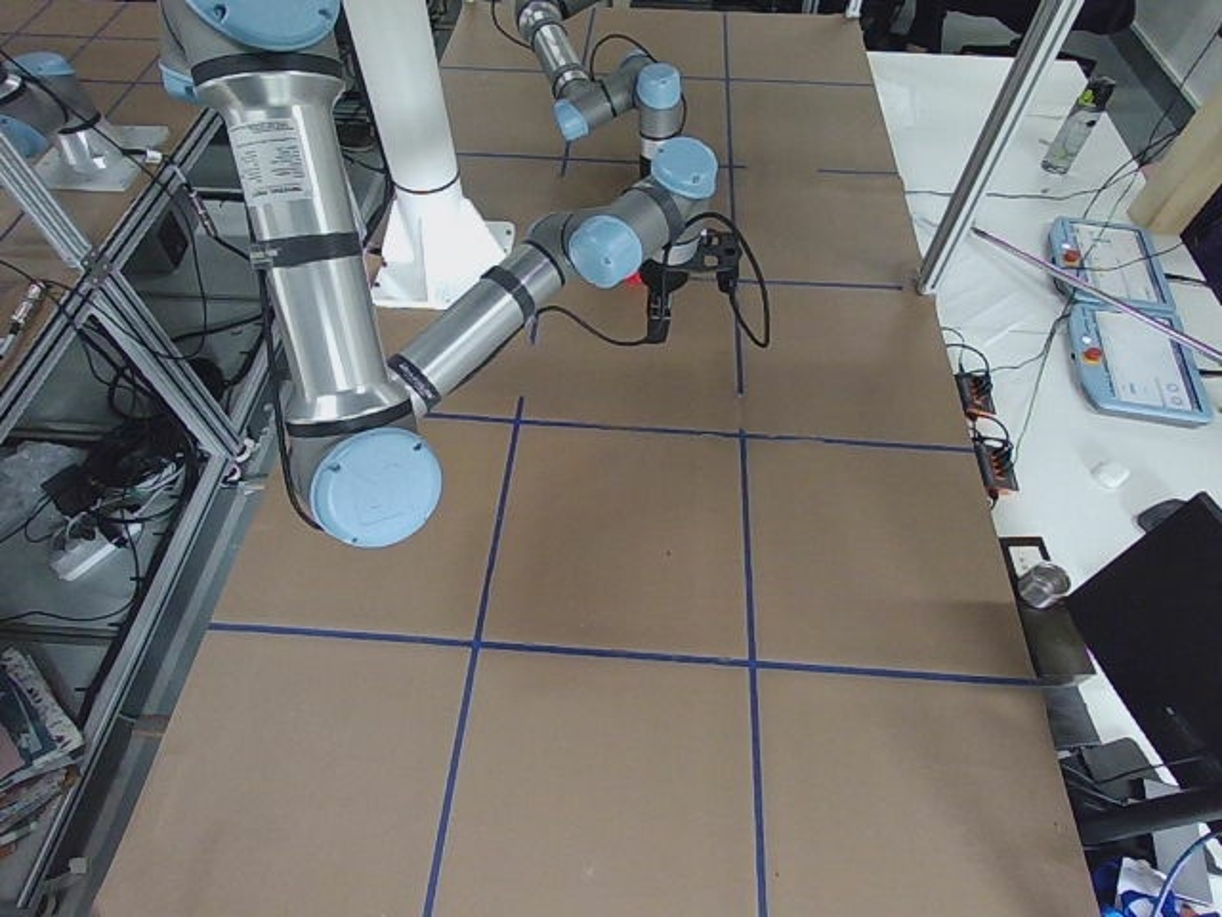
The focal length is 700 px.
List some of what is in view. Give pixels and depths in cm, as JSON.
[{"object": "aluminium frame post", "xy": [1014, 115], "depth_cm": 111.5}, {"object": "stack of books", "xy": [41, 749], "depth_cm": 153.1}, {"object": "black laptop", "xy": [1152, 623], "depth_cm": 85.9}, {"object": "grabber reacher stick", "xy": [1144, 318], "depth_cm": 150.9}, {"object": "plastic bottle", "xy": [1066, 149], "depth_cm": 181.2}, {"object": "metal cup", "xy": [1041, 587], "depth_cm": 108.6}]
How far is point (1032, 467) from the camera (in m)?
1.33
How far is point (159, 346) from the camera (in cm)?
176.8
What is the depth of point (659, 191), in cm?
79.8
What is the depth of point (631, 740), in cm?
95.1
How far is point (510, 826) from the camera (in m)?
0.89
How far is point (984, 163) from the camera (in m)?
1.19
